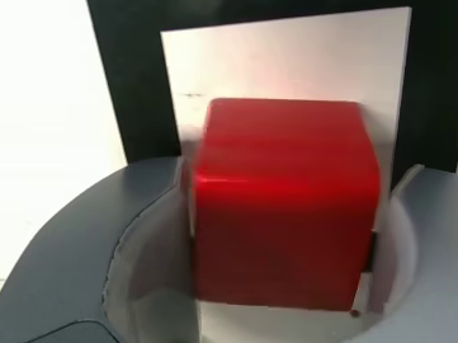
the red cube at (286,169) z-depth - 11.0 cm
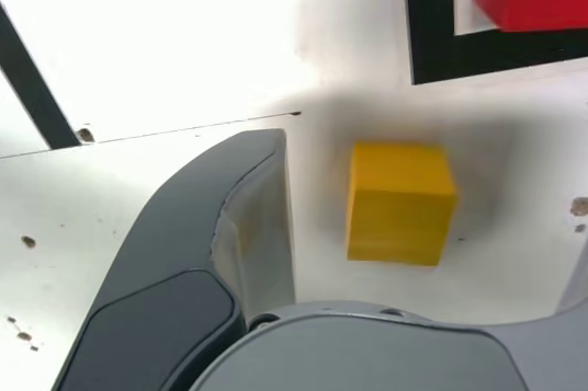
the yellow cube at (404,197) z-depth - 17.0 cm
